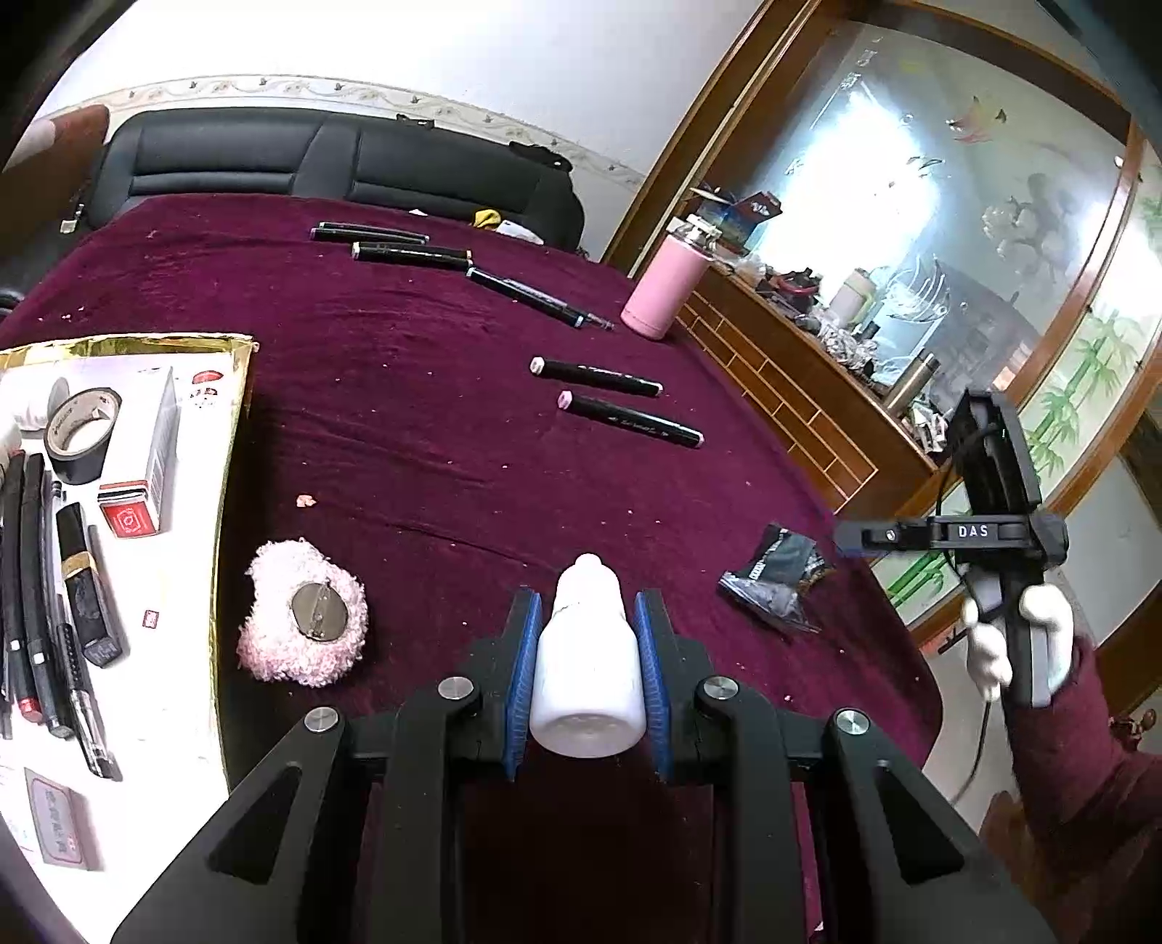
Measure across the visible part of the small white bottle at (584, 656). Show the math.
Real size: about 2.2 cm
Edges: (537, 656), (640, 656)
Size in the image = 640 - 537 = 103 px
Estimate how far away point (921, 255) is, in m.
0.809
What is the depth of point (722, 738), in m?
0.065
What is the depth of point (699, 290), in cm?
120.3
